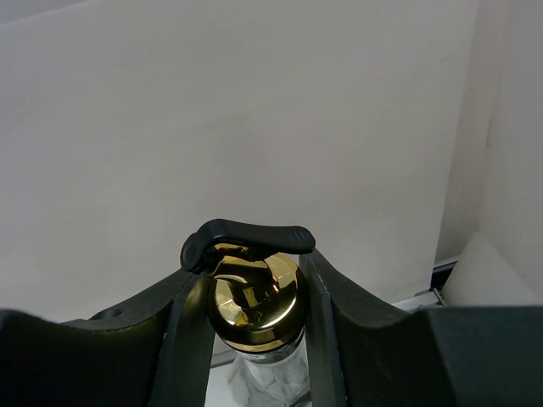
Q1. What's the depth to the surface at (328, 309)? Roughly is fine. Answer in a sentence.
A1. The estimated depth of the surface at (328, 309) from the camera is 8 cm.

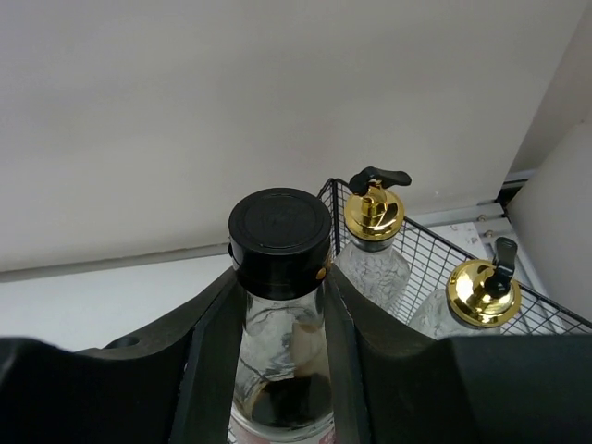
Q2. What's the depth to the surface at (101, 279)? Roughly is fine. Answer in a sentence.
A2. The estimated depth of the surface at (101, 279) from the camera is 57 cm.

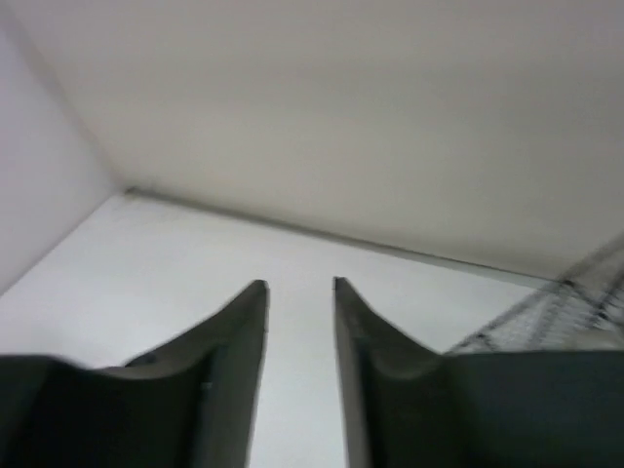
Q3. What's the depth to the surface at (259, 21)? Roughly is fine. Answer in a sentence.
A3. The estimated depth of the surface at (259, 21) from the camera is 45 cm.

